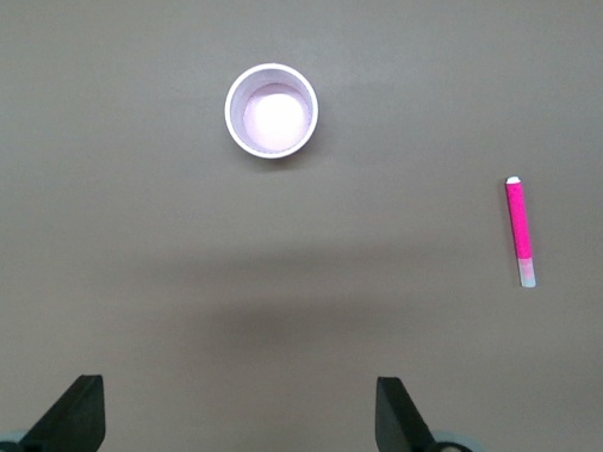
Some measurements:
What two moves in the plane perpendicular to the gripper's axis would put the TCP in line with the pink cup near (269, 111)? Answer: right by 0.9 centimeters; up by 14.5 centimeters
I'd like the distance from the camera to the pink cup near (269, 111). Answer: roughly 52.8 centimeters
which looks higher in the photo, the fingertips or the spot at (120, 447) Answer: the fingertips
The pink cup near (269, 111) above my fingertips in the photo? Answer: yes
